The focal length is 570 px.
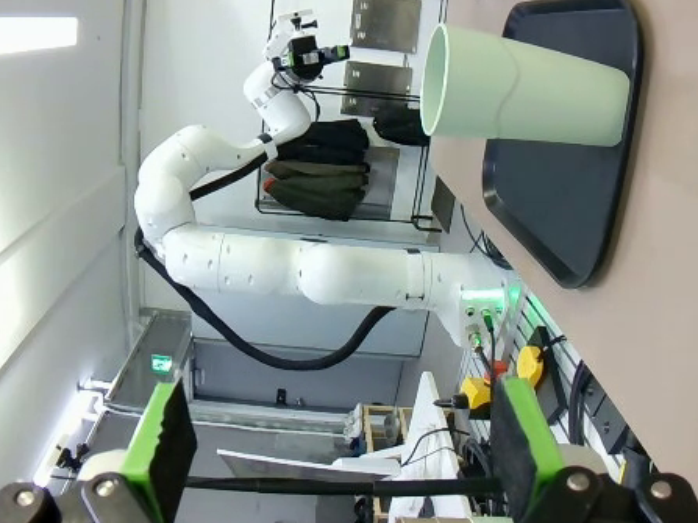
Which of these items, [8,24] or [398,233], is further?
[398,233]

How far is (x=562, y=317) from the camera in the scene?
0.509 m

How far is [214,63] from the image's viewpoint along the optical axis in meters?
4.281

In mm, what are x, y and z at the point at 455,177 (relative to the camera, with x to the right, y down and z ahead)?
(181, -142, 944)

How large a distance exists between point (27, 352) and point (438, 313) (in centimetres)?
290.7

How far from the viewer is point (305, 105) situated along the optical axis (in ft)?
4.244

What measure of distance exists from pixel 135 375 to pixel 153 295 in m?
0.954

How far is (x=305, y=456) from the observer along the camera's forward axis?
11.471 ft

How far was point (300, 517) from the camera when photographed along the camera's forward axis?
10.790 feet

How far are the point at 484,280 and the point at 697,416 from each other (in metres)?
0.700

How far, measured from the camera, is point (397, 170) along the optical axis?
4462 mm

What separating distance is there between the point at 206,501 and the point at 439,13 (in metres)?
3.877

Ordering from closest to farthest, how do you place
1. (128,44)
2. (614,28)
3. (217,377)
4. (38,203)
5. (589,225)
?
(614,28)
(589,225)
(38,203)
(128,44)
(217,377)

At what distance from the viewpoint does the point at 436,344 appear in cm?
460.2

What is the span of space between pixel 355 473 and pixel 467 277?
0.399 m

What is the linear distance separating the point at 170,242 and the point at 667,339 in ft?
2.812

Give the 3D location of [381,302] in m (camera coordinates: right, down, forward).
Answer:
(0.058, 0.072, 1.003)

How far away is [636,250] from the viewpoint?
39.3cm

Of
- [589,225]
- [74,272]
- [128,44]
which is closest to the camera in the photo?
[589,225]

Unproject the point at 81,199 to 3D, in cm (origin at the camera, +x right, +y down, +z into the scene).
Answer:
(-183.6, -41.9, 358.6)

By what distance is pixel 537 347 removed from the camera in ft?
2.737

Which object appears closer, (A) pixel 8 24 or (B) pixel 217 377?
(A) pixel 8 24
